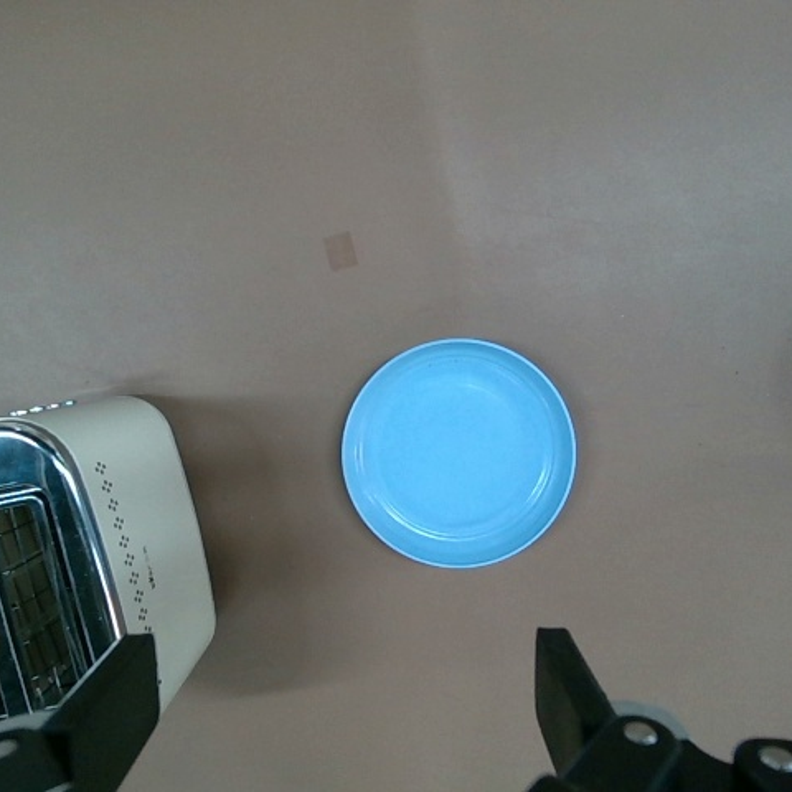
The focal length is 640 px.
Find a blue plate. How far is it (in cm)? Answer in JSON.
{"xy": [457, 438], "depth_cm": 55.8}
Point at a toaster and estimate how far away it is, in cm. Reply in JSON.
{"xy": [65, 495], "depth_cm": 39.5}
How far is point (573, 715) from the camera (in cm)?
11.7
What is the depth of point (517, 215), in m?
0.54
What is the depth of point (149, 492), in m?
0.49
